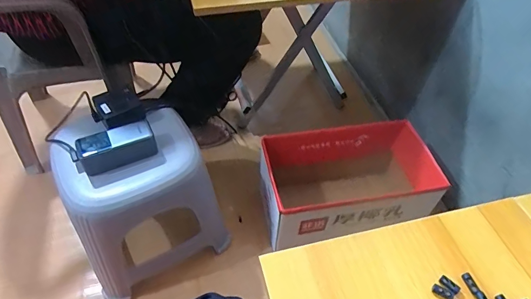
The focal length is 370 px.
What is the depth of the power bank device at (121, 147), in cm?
66.2
